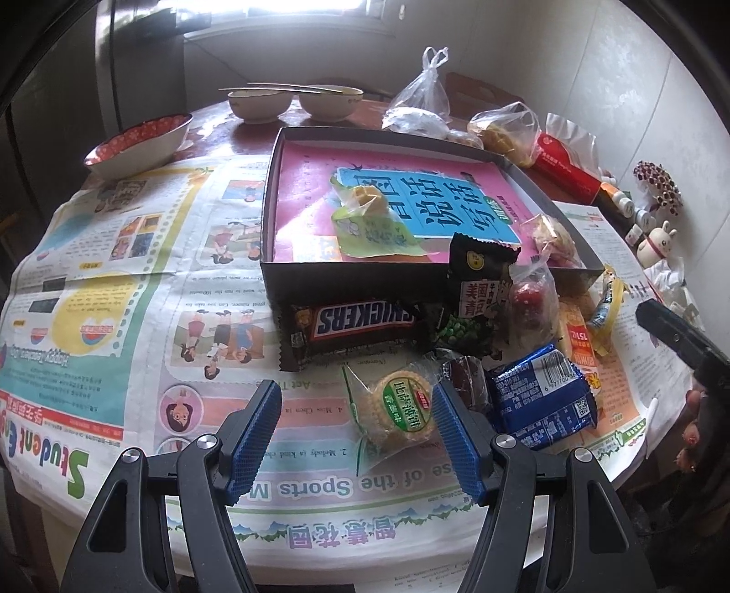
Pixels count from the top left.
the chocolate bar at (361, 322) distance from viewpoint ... 14.7 cm.
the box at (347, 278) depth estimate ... 14.7 cm.
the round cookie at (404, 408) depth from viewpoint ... 12.1 cm.
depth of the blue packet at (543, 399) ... 12.4 cm.
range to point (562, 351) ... 15.4 cm.
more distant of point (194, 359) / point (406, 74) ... Point (406, 74).
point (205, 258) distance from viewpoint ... 18.2 cm.
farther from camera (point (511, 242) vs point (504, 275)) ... Point (511, 242).
